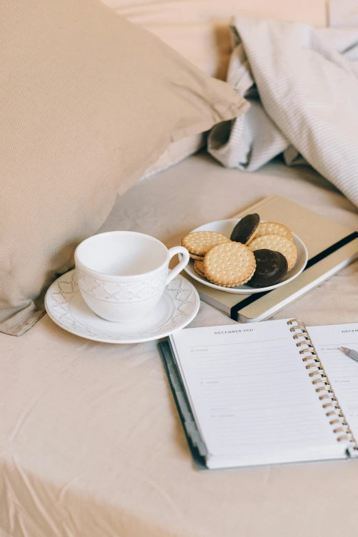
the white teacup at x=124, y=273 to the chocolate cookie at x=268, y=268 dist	0.160 m
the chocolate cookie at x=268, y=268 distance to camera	0.916 m
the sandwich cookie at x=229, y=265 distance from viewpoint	0.913 m
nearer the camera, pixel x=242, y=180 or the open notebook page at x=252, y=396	The open notebook page at x=252, y=396
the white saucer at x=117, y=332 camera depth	0.847 m
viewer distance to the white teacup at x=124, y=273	0.899 m
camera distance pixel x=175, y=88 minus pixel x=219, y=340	0.207 m
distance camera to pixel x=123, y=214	1.098 m
